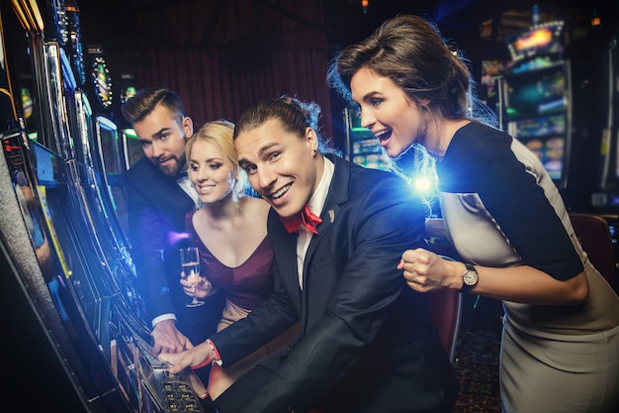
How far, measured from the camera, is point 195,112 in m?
5.56

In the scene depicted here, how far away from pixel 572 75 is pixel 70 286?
184 inches

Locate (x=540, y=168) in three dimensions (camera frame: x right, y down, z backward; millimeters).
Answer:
(584, -95, -1086)

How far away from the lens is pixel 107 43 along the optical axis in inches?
190

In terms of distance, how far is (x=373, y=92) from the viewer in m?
1.25

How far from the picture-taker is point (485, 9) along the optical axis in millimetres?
4250

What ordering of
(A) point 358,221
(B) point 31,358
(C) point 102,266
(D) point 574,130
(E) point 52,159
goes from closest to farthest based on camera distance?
(B) point 31,358, (E) point 52,159, (C) point 102,266, (A) point 358,221, (D) point 574,130

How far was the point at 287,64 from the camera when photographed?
580 cm

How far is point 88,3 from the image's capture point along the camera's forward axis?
13.3 feet

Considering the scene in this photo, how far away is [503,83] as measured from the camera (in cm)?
408

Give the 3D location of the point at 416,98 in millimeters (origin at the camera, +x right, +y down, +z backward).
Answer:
(307, -309, -1229)

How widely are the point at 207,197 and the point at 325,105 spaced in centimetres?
442

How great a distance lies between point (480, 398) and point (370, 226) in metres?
1.97

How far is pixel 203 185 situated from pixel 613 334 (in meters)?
1.51

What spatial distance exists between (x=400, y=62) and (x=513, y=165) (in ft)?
1.40

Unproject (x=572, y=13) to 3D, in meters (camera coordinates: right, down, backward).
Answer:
(5.25, -3.86, -8.58)

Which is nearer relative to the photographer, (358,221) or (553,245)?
(553,245)

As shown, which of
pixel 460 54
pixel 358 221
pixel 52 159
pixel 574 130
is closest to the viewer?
pixel 52 159

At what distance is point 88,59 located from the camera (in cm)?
202

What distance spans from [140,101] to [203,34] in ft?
11.9

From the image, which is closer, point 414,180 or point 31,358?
point 31,358

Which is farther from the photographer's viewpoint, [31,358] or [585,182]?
[585,182]

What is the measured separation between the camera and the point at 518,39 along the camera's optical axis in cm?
432
